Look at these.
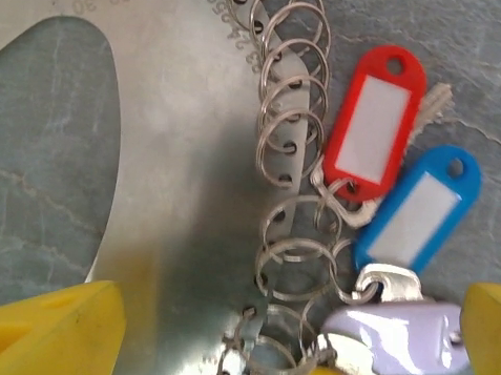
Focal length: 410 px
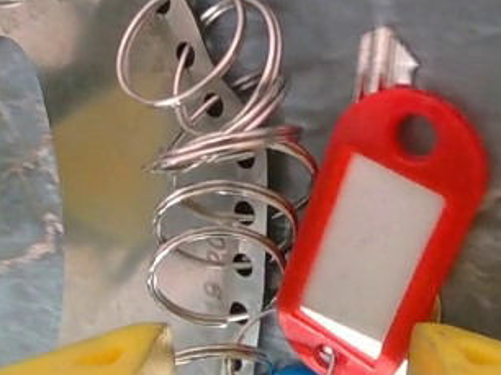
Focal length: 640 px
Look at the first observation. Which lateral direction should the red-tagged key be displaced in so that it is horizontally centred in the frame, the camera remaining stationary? Left.
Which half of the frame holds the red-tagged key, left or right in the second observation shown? Right.
